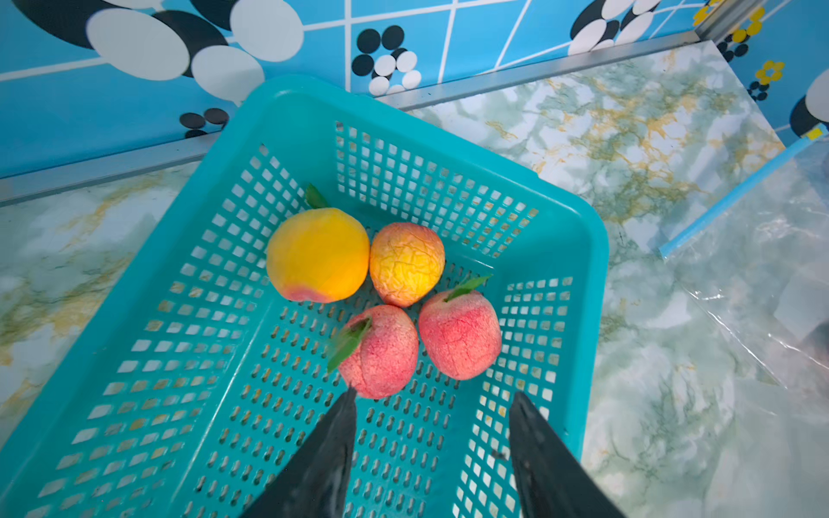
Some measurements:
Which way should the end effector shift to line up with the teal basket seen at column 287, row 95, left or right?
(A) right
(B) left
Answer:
B
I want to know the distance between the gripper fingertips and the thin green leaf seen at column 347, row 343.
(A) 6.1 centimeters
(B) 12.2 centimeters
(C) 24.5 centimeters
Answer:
B
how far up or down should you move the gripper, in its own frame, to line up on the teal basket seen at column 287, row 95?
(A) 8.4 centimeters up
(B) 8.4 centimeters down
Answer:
A
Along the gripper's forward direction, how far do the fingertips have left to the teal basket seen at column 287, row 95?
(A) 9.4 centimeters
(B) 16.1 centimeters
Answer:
B
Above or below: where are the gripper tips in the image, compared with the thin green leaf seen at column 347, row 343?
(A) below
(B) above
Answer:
A
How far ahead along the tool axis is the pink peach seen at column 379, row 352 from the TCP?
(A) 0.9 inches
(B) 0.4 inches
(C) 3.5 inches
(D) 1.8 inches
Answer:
C
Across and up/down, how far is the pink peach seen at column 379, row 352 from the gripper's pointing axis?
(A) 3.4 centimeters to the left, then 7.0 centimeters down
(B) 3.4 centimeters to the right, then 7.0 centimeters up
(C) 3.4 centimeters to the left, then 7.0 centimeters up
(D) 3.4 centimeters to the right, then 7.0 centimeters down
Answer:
A
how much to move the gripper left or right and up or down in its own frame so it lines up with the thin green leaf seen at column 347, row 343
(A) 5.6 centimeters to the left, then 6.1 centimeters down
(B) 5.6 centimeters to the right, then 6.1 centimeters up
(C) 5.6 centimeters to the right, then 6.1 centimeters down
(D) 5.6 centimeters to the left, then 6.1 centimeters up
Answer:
A
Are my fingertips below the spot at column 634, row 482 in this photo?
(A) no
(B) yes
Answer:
A
